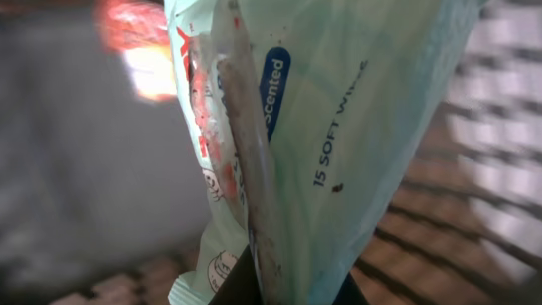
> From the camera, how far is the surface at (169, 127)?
0.317 meters
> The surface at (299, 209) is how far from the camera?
0.078 meters
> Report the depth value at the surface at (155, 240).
0.316 meters
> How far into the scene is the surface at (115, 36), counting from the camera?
0.272 meters
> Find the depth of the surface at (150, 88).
0.291 meters
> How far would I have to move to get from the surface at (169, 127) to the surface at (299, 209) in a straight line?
0.264 meters
